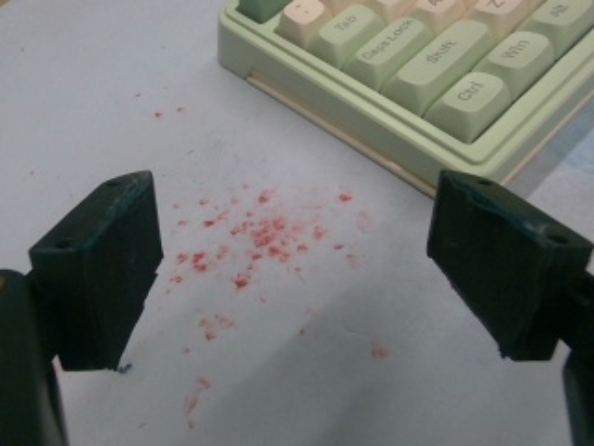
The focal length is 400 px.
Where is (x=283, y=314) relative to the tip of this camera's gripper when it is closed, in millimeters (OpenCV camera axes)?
(-4, 35, 28)

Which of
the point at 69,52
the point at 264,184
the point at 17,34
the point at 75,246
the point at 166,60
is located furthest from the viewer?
the point at 17,34

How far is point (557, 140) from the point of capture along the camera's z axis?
149 millimetres

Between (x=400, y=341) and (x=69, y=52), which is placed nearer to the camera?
(x=400, y=341)

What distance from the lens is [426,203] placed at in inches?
5.80

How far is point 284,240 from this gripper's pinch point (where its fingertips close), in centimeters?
4.4

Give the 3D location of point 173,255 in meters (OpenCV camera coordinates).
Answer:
(-0.049, 0.013, 0.156)

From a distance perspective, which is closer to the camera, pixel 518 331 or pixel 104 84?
pixel 518 331

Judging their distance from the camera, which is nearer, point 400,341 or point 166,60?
point 400,341

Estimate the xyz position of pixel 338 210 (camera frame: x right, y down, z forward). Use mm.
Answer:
(15, -5, 153)

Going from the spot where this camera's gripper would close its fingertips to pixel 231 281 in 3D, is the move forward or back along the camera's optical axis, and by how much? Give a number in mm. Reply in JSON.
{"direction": "forward", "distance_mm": 38}

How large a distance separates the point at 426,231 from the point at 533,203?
0.118 ft

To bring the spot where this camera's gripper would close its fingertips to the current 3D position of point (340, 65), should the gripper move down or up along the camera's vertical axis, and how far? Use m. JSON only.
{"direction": "up", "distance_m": 0.055}

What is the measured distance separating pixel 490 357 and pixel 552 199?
5.9cm

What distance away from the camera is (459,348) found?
0.121m

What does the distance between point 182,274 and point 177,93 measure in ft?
0.346

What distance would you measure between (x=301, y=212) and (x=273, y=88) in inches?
2.65

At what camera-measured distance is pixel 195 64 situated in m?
0.218

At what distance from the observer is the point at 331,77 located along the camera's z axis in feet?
0.504

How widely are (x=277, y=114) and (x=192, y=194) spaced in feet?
0.177

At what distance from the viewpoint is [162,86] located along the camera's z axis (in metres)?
0.213

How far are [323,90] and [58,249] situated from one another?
115 millimetres

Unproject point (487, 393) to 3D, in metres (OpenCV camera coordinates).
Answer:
(0.052, 0.047, 0.114)

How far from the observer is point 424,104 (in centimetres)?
13.7

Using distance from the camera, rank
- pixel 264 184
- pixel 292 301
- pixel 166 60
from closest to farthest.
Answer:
pixel 292 301 → pixel 264 184 → pixel 166 60

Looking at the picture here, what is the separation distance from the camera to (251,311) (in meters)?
0.139

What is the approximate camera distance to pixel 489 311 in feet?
0.287
